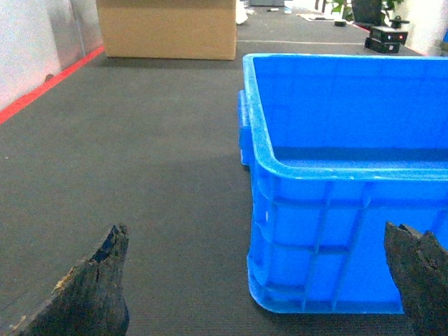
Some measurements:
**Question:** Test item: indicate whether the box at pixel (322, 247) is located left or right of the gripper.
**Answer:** Confirmed: right.

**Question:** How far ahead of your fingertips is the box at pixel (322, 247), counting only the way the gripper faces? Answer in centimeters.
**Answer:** That'd be 12.2 cm.

